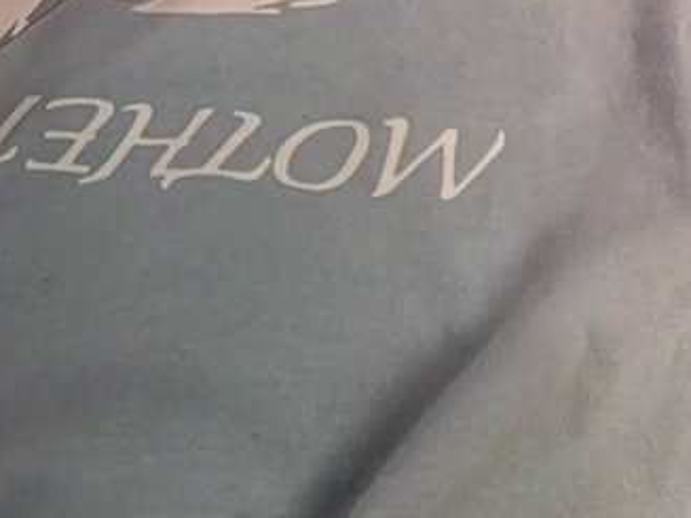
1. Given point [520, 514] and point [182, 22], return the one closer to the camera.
point [520, 514]
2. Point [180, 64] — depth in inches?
5.0
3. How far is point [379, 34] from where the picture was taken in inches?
5.2
